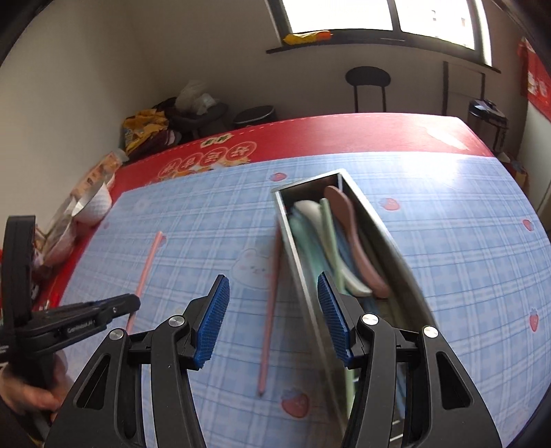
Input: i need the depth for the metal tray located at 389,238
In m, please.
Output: 0.17
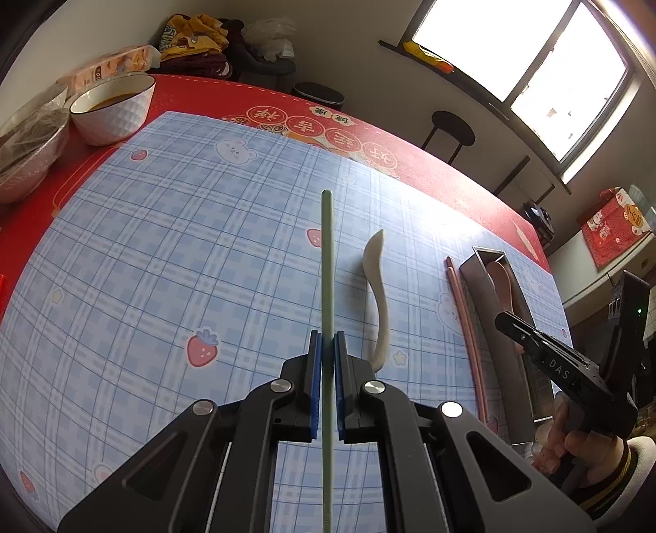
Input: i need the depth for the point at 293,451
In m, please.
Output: 0.15
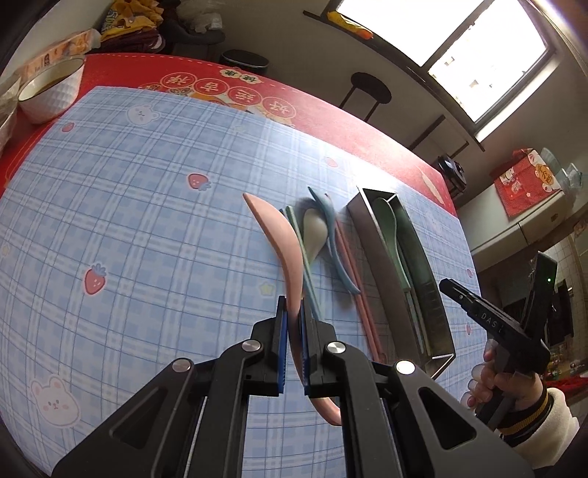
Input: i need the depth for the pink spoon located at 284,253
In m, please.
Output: 0.11
